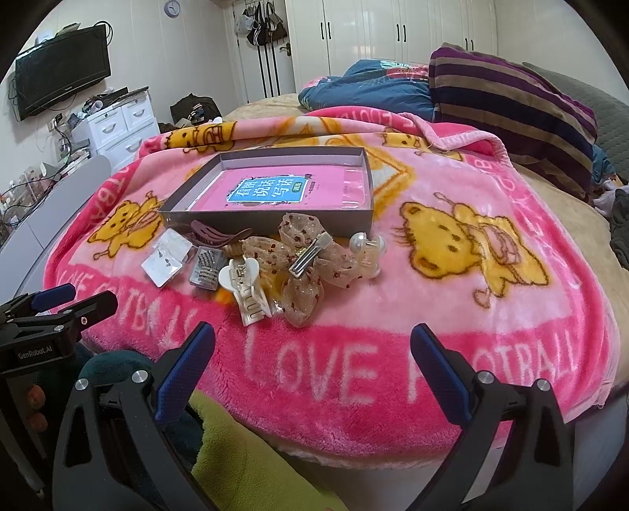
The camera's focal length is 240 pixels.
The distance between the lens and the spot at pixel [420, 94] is 556mm.
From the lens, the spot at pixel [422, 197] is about 349mm away.
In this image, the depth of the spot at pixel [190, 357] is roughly 82mm.
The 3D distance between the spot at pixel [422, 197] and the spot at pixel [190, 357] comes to 374mm.
